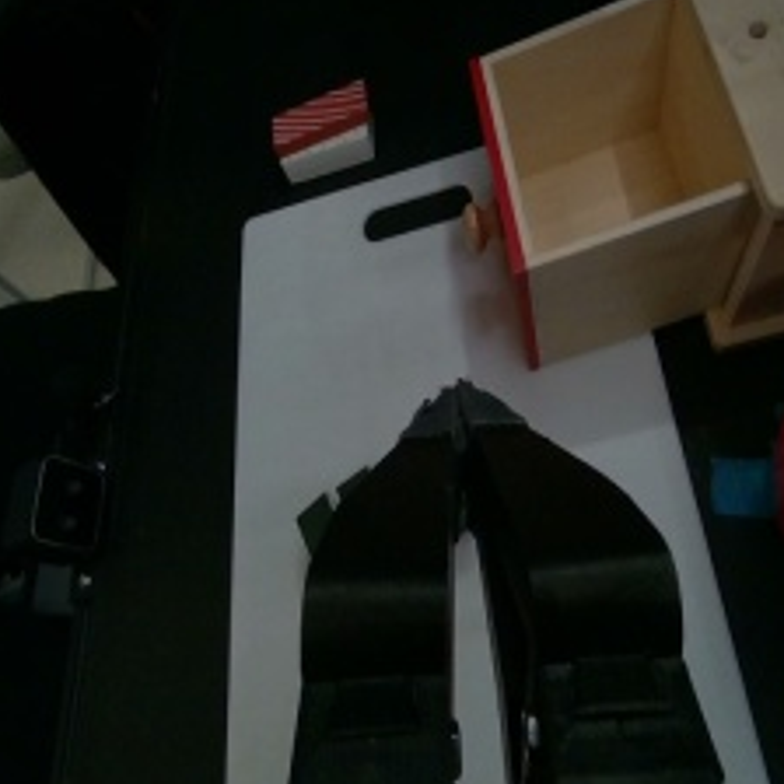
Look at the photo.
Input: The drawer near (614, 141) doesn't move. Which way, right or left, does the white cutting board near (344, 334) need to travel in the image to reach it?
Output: Right
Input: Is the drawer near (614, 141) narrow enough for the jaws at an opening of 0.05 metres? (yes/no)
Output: No
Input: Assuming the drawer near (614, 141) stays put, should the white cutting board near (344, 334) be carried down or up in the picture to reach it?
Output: Up
